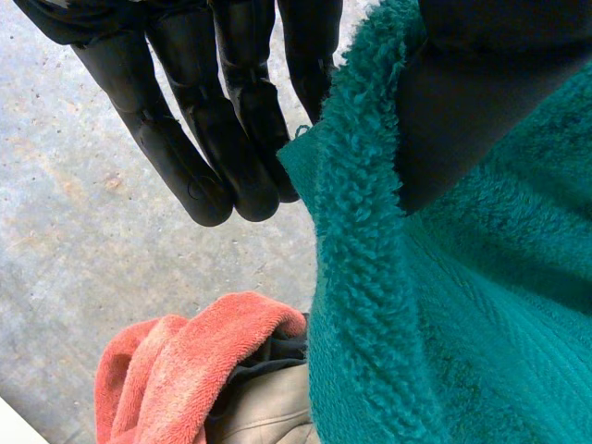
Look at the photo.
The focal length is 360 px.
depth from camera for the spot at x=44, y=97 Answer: 549 mm
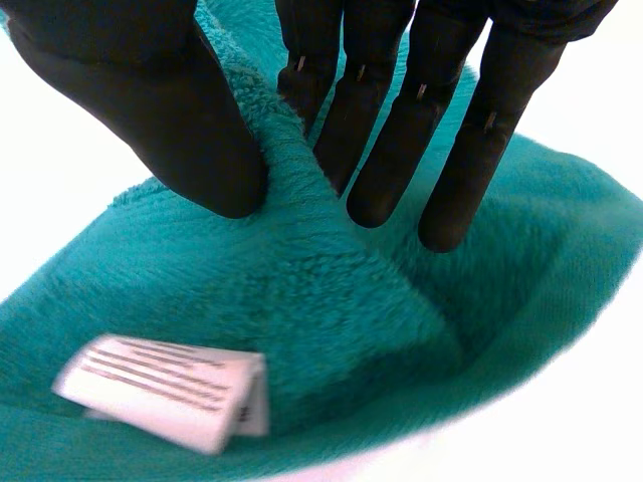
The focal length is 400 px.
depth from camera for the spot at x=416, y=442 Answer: 198 mm
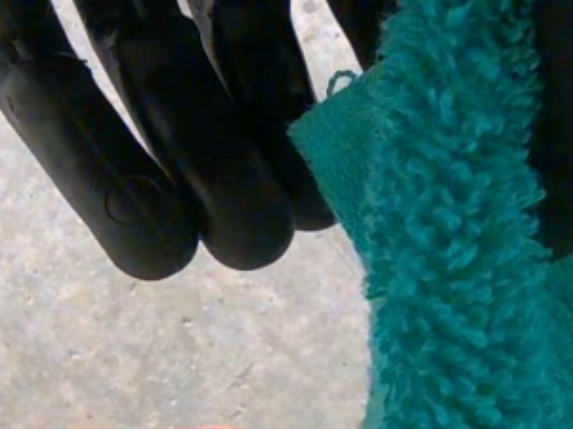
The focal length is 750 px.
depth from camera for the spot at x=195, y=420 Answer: 622 mm
